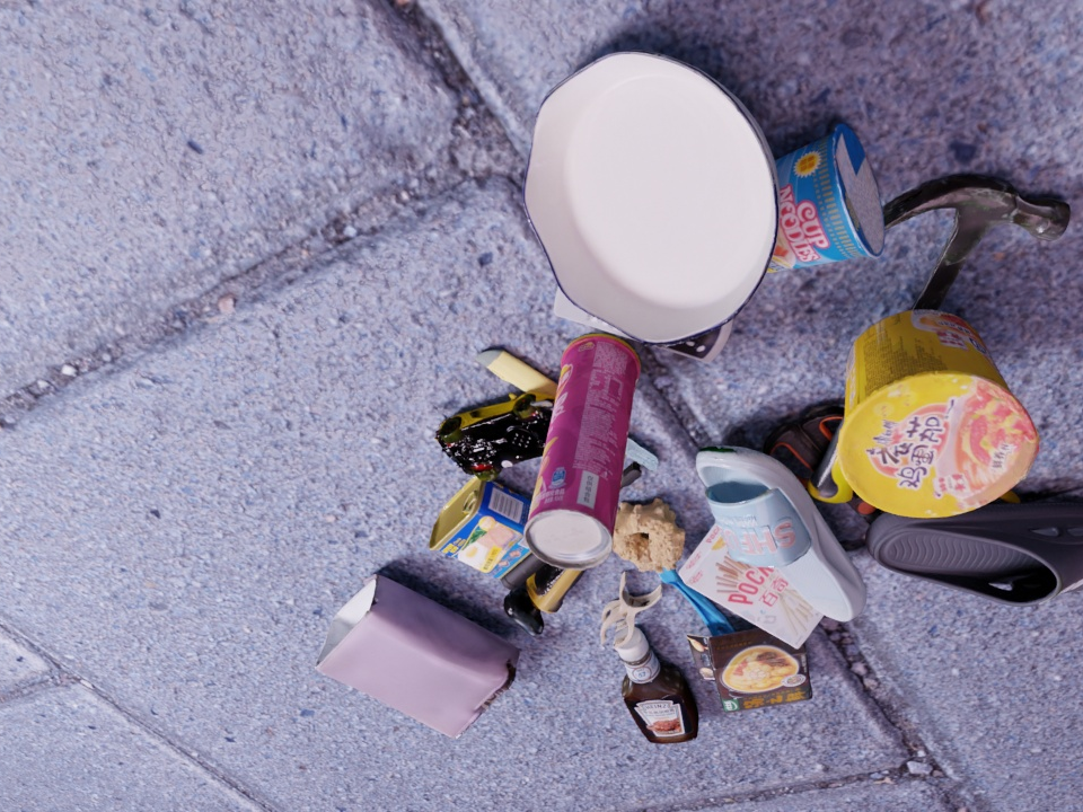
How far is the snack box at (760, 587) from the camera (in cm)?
106.3
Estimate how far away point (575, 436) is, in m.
0.823
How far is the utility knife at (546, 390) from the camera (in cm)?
96.7
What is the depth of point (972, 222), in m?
0.835
